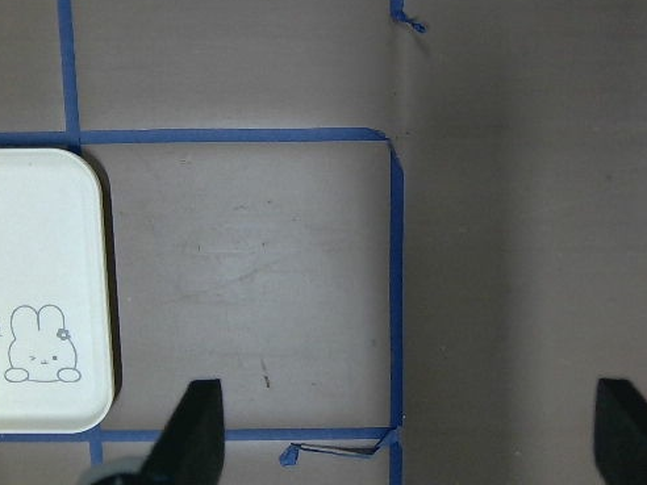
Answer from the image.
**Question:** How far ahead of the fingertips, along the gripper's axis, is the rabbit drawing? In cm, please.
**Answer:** 30 cm.

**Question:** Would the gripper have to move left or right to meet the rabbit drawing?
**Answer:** Left.

